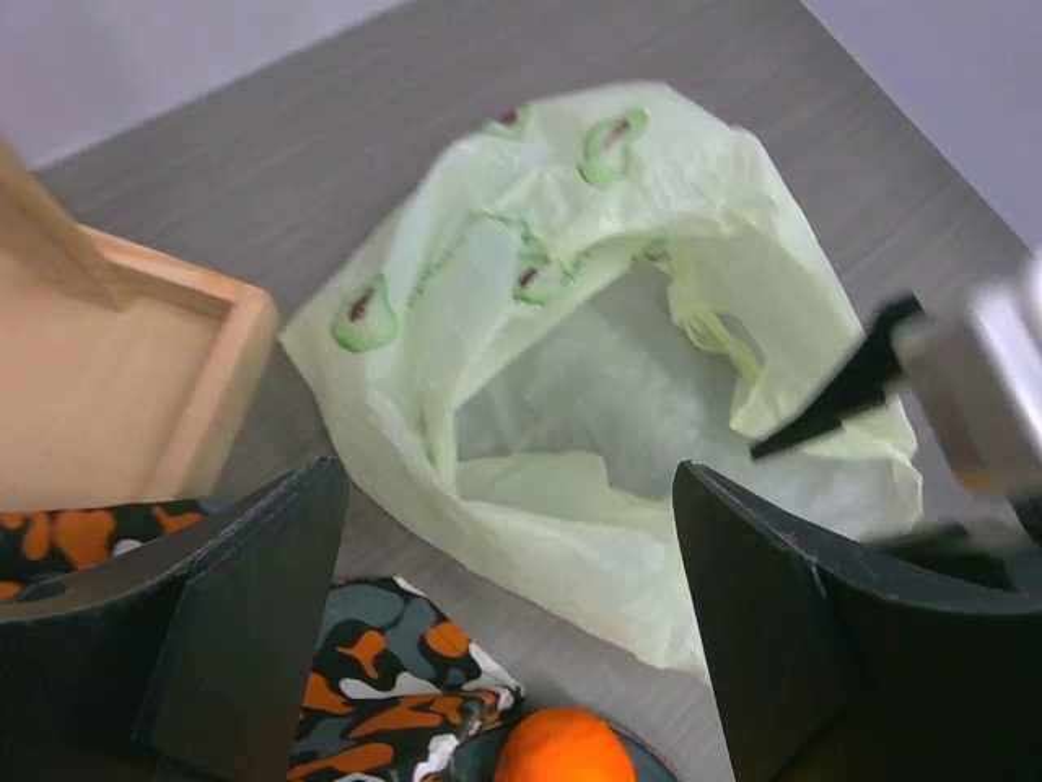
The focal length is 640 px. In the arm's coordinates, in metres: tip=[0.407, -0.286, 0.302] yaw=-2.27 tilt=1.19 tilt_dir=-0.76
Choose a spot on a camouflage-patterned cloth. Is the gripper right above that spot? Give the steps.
Camouflage-patterned cloth: pixel (399, 683)
Going straight down, the gripper lands at: (452, 544)
Error right in the picture: about -0.025 m
Error up in the picture: about -0.075 m
Picture right, in the arm's axes = (cos(yaw), sin(yaw)) = (cos(-2.27), sin(-2.27)) = (-0.644, -0.765)
Picture up, in the arm's axes = (-sin(yaw), cos(yaw)) = (0.765, -0.644)
Move = error right * picture right + error up * picture up = -0.025 * (-0.644, -0.765) + (-0.075) * (0.765, -0.644) = (-0.041, 0.067) m
New position = tip + move = (0.407, -0.286) + (-0.041, 0.067) = (0.366, -0.219) m
Distance to move = sqrt((-0.041)^2 + 0.067^2) = 0.079 m
Lined up (within 0.02 m)? 0.079 >= 0.02, so no
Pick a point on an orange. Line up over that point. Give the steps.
Orange: pixel (559, 745)
Going straight down, the gripper lands at: (452, 544)
Error right in the picture: about 0.059 m
Error up in the picture: about -0.101 m
Picture right, in the arm's axes = (cos(yaw), sin(yaw)) = (cos(-2.27), sin(-2.27)) = (-0.644, -0.765)
Picture up, in the arm's axes = (-sin(yaw), cos(yaw)) = (0.765, -0.644)
Move = error right * picture right + error up * picture up = 0.059 * (-0.644, -0.765) + (-0.101) * (0.765, -0.644) = (-0.115, 0.020) m
New position = tip + move = (0.407, -0.286) + (-0.115, 0.020) = (0.292, -0.266) m
Distance to move = sqrt((-0.115)^2 + 0.020^2) = 0.117 m
Lined up before the move (within 0.02 m)? 0.117 >= 0.02, so no
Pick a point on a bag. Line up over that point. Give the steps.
Bag: pixel (476, 346)
Going straight down, the gripper lands at: (452, 544)
Error right in the picture: about 0.007 m
Error up in the picture: about 0.096 m
Picture right, in the arm's axes = (cos(yaw), sin(yaw)) = (cos(-2.27), sin(-2.27)) = (-0.644, -0.765)
Picture up, in the arm's axes = (-sin(yaw), cos(yaw)) = (0.765, -0.644)
Move = error right * picture right + error up * picture up = 0.007 * (-0.644, -0.765) + 0.096 * (0.765, -0.644) = (0.069, -0.067) m
New position = tip + move = (0.407, -0.286) + (0.069, -0.067) = (0.476, -0.353) m
Distance to move = sqrt(0.069^2 + (-0.067)^2) = 0.096 m
Lined up before the move (within 0.02 m)? 0.096 >= 0.02, so no
